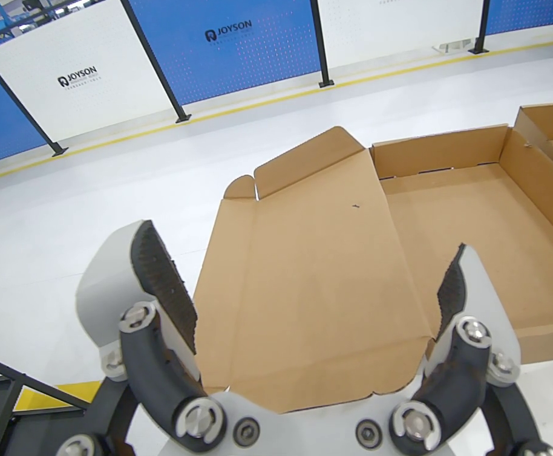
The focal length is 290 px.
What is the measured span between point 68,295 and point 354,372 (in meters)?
1.74

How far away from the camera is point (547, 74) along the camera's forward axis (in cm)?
183.8

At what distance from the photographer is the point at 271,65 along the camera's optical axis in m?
2.69

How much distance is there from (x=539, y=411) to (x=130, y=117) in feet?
11.44

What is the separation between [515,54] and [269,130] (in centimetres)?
218.5

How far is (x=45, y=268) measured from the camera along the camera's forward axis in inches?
68.53

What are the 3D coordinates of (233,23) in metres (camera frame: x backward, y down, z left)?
(-2.449, -1.736, 0.370)

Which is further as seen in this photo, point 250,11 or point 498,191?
point 250,11

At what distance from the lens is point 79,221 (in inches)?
79.63

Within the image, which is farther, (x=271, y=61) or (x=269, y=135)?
(x=271, y=61)

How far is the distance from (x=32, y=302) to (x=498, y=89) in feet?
10.38

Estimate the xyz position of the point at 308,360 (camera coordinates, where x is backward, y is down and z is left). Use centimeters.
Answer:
(-26.0, 12.1, -2.9)

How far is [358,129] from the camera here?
1.95 m

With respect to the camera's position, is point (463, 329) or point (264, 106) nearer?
point (463, 329)

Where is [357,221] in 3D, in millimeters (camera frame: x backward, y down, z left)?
(-343, -8, -98)

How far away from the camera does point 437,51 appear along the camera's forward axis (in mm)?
2509

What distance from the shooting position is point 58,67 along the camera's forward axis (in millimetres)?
2613

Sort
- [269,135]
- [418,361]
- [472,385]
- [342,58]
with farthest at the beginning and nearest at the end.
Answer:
[342,58], [269,135], [418,361], [472,385]

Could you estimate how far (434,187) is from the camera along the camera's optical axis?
1.413 ft

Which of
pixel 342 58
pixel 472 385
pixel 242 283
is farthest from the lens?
pixel 342 58

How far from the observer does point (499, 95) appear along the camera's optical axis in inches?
70.87

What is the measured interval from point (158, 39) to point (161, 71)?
264 millimetres

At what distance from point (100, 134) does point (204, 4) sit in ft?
5.43
